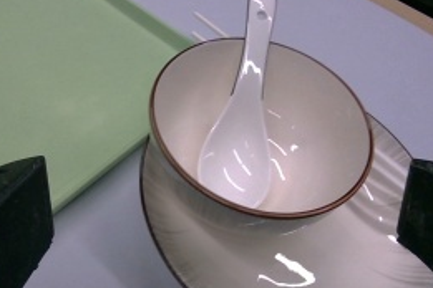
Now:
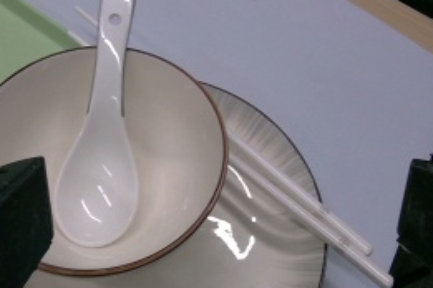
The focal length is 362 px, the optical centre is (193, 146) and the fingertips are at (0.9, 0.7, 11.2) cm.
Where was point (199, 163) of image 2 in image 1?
[337, 150]
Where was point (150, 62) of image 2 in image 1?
[290, 55]
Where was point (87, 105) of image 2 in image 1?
[231, 87]
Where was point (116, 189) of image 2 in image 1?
[254, 163]
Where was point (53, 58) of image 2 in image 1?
[209, 44]
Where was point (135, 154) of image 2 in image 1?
[268, 135]
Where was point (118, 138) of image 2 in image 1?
[257, 118]
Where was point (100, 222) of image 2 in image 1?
[240, 190]
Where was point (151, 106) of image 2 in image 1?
[287, 94]
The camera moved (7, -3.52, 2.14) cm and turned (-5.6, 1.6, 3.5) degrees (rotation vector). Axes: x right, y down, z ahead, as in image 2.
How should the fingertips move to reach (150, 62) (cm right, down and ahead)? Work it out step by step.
Match in image 1: (290, 55)
Lens distortion: small
Corrected for the turn = (290, 55) rotated by (5.6, -1.6, -3.5) degrees = (275, 11)
Parallax in x = 275 − 150 = 125 px
Pixels from centre = 275 − 193 = 82 px
Depth = (focal length × move right − pixels from centre × move ahead) ÷ parallax = (362 × 7 − 82 × 2.14) ÷ 125 = (2534 − 175.48) ÷ 125 = 2358.52 ÷ 125 = 18.9 cm
Right of the camera = (x − centre x) × depth ÷ focal length = (150 − 193) × 18.9 ÷ 362 = -2.2 cm
Down from the camera = (y − centre y) × depth ÷ focal length = (62 − 146) × 18.9 ÷ 362 = -4.4 cm
From the fingertips = (right, down, depth) − fingertips = (-2.2, -4.4, 18.9) − (0.9, 0.7, 11.2) = (-3.1, -5.1, 7.7) cm
Is that point where the fingertips would close? no
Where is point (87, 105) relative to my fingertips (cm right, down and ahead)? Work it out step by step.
Match in image 1: (231, 87)
Lens distortion: small
Corrected for the turn = (231, 87) rotated by (5.6, -1.6, -3.5) degrees = (217, 48)
Parallax in x = 217 − 87 = 130 px
Pixels from centre = 217 − 193 = 24 px
Depth = (focal length × move right − pixels from centre × move ahead) ÷ parallax = (362 × 7 − 24 × 2.14) ÷ 130 = (2534 − 51.36) ÷ 130 = 2482.64 ÷ 130 = 19.1 cm
Right of the camera = (x − centre x) × depth ÷ focal length = (87 − 193) × 19.1 ÷ 362 = -5.6 cm
Down from the camera = (y − centre y) × depth ÷ focal length = (105 − 146) × 19.1 ÷ 362 = -2.2 cm
From the fingertips = (right, down, depth) − fingertips = (-5.6, -2.2, 19.1) − (0.9, 0.7, 11.2) = (-6.5, -2.9, 7.9) cm
Is that point where the fingertips would close? no
